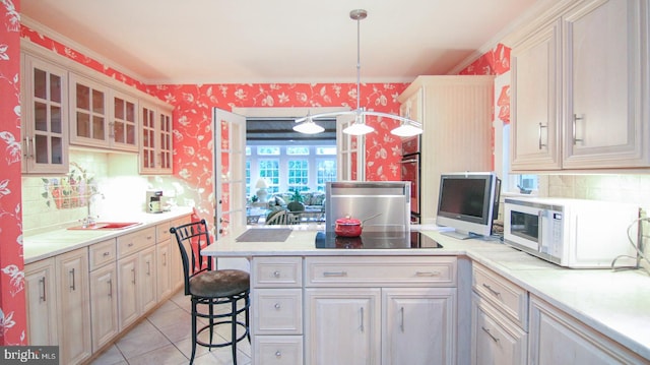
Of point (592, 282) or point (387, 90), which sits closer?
point (592, 282)

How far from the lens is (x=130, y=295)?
265 centimetres

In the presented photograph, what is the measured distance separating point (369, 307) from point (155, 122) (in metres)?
3.00

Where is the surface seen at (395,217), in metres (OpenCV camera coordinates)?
(0.53, 0.26, 2.38)

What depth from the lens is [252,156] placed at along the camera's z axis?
9.89 metres

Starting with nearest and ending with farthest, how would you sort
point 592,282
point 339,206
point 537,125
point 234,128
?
point 592,282, point 537,125, point 339,206, point 234,128

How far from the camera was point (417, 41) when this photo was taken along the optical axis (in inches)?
107

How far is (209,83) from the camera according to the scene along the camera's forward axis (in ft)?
12.7

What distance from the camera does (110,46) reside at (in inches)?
111

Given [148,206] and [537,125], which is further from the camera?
[148,206]

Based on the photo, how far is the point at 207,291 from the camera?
2.06 metres

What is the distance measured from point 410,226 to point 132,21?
8.54 ft

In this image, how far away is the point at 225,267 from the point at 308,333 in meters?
2.07

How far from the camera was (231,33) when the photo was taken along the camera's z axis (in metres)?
2.55

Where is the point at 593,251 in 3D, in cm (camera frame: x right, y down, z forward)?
(121, 31, 144)

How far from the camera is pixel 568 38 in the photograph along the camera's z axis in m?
1.47

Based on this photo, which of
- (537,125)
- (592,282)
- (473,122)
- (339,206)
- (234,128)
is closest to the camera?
(592,282)

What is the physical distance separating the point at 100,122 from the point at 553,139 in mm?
3242

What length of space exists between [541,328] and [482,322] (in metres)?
0.47

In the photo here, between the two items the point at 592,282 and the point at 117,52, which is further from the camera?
the point at 117,52

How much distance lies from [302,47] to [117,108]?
1.78 m

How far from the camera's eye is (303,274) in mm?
1847

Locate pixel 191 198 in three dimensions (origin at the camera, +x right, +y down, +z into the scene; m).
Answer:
(-1.62, 0.20, 3.89)
